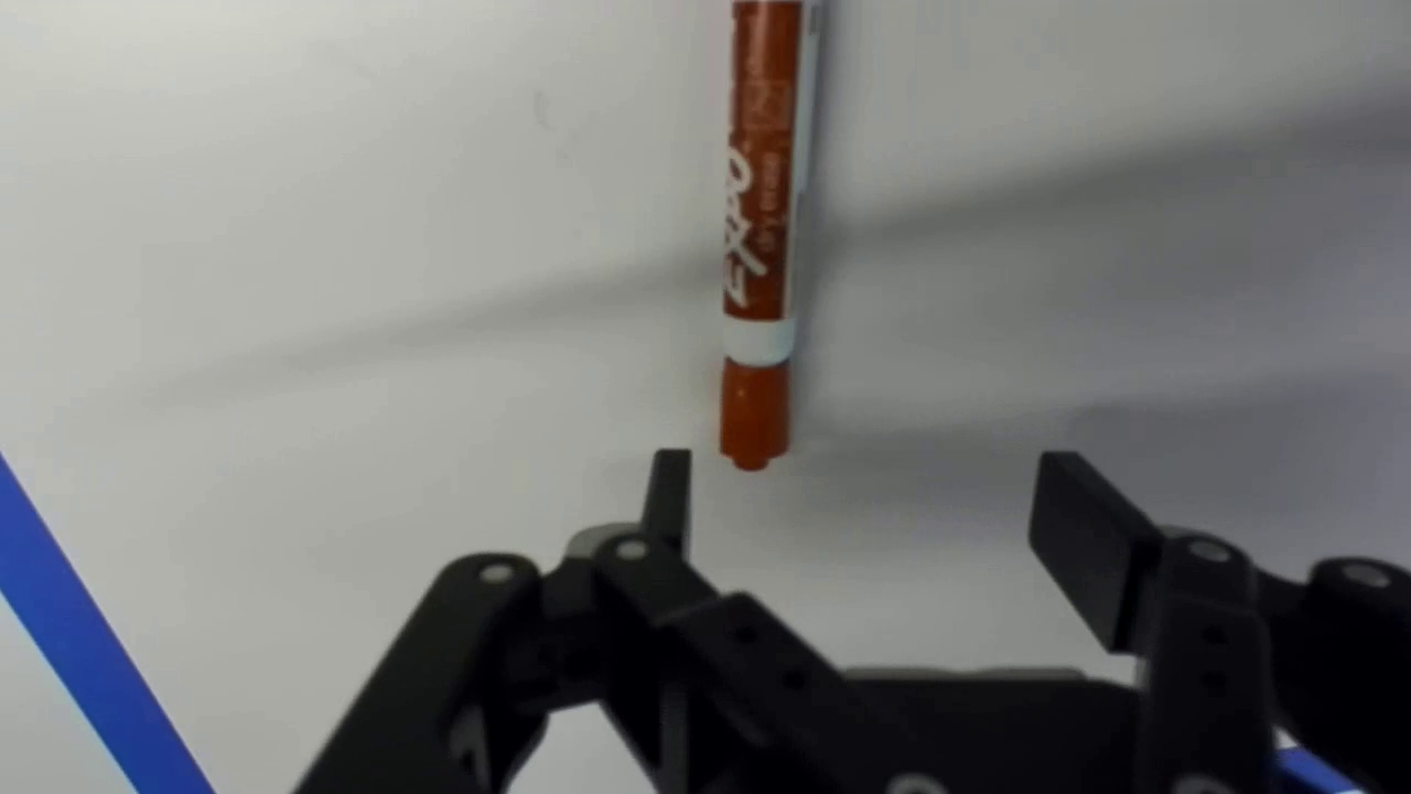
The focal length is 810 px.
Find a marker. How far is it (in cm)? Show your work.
Position in the image: (756, 290)
Opposite edges: (726, 233), (798, 235)
Span in the image = sqrt((798 - 726)^2 + (235 - 233)^2) = 72 px
True span: about 1.5 cm
Depth = focal length * true span / span in the image = 810 * 1.5 / 72 = 16.9 cm
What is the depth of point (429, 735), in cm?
8.4
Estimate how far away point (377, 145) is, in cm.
18.0
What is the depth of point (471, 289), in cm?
19.4
